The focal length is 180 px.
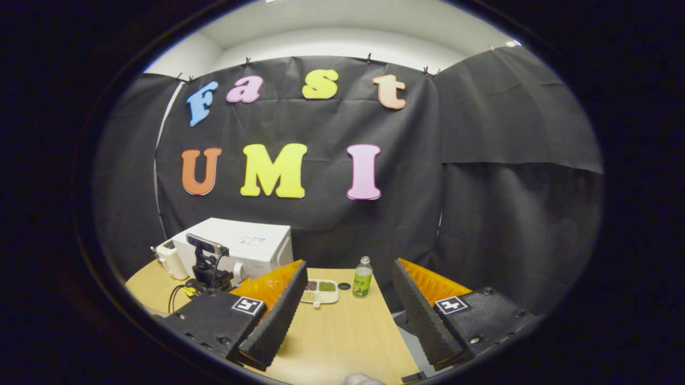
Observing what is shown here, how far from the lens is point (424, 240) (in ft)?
2.986

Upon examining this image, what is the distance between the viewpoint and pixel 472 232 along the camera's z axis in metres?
0.646

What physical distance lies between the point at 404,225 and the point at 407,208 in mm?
106

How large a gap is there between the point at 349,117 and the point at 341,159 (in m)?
0.270

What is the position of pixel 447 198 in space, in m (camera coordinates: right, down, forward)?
(0.580, 0.013, 0.850)

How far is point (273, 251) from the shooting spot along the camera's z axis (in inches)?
18.30

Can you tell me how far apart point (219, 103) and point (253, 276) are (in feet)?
3.654

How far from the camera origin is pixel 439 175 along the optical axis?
0.868 meters

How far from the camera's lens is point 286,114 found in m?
0.798

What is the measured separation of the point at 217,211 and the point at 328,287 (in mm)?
757

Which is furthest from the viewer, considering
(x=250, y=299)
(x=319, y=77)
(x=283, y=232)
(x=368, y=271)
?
(x=319, y=77)

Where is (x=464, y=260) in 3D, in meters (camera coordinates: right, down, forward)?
(0.614, 0.376, 0.663)

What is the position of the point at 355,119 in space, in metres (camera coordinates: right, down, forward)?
(0.054, -0.462, 0.827)

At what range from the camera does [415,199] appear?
885 mm

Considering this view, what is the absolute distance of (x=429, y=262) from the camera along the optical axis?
0.935m

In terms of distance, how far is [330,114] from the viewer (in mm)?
827

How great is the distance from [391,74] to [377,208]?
3.184 feet

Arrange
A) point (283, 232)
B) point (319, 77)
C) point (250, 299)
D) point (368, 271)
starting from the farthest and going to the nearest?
1. point (319, 77)
2. point (283, 232)
3. point (368, 271)
4. point (250, 299)

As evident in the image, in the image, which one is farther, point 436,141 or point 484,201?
point 436,141

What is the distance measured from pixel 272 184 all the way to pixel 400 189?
0.673 meters

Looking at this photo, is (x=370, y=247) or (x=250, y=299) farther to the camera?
(x=370, y=247)

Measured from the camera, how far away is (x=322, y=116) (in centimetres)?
82.4

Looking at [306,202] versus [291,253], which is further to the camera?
[306,202]
